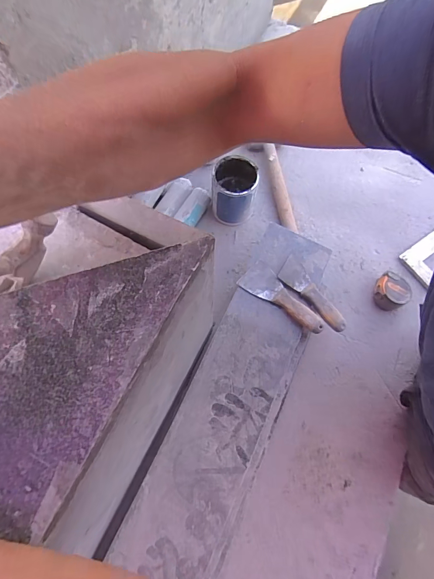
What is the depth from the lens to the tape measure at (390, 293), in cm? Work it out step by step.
Edge pixels: (390, 271), (390, 311)
Physical size parallel to the image plane ≈ 8.6 cm
Size in pixels = 311 - 271 = 40 px
Focal length ≈ 320 px
Distance = focal length × physical size / size in pixels = 320 × 8.6 / 40 = 68.8 cm
